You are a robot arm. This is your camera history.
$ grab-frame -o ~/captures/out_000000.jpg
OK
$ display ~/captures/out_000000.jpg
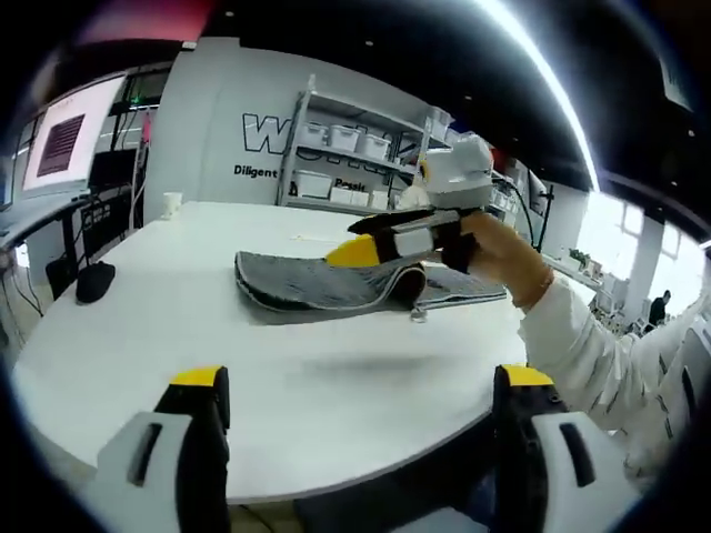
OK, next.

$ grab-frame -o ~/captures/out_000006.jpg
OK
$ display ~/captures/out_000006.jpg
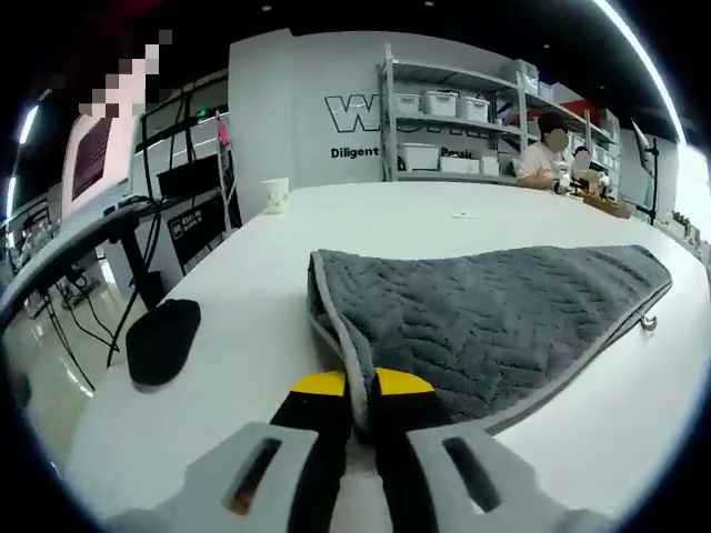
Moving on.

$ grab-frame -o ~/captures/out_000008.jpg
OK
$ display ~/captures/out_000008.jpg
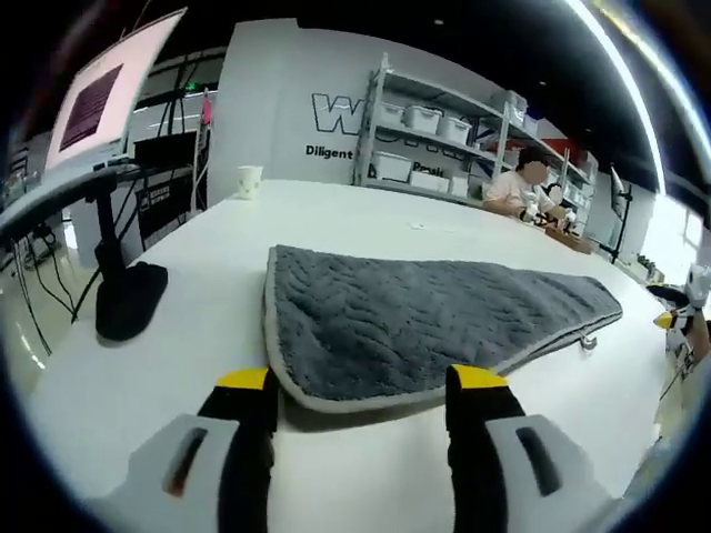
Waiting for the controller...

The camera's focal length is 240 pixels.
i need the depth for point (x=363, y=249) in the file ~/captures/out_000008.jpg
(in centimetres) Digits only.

34.3

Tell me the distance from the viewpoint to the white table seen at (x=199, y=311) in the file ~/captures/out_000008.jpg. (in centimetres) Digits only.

16.4

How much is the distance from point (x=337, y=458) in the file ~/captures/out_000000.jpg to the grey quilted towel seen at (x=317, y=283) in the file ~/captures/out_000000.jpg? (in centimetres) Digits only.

25.6

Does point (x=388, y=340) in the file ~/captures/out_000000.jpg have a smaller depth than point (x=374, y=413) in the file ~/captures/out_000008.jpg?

No.

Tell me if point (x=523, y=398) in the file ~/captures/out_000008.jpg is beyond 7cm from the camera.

Yes.

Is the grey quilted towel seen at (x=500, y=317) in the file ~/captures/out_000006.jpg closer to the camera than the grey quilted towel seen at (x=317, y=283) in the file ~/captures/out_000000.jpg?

Yes.

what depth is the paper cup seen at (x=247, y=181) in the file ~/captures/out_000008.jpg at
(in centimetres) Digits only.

51.1

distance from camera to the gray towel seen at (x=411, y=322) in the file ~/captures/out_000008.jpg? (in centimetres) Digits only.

17.5

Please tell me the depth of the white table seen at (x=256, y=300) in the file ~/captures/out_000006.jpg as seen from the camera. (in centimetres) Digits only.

21.9

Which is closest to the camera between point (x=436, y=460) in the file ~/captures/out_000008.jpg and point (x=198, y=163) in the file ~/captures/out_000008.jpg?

point (x=436, y=460) in the file ~/captures/out_000008.jpg

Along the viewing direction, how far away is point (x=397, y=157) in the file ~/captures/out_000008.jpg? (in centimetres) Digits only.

222.4

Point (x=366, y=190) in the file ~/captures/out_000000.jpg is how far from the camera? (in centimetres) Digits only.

316.9

